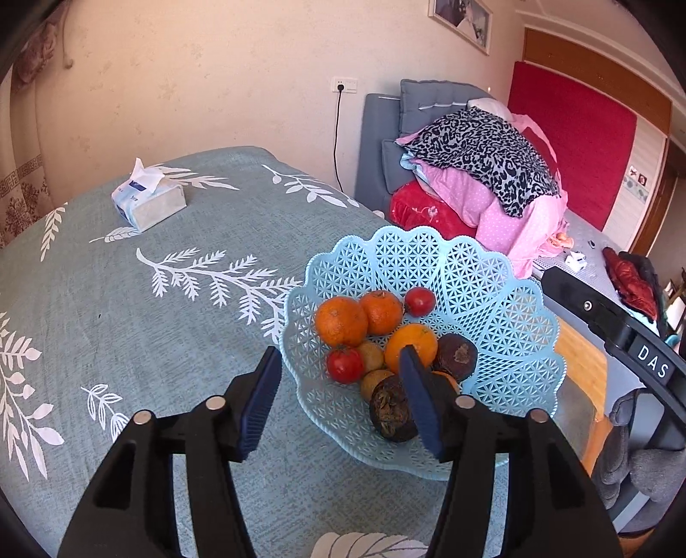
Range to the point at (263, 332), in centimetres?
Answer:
22cm
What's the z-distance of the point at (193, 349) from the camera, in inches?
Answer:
8in
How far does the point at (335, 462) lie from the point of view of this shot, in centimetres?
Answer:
14cm
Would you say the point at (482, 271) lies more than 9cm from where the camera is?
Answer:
yes
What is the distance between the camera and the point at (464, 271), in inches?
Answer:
9in
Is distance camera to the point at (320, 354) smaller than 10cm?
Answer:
no
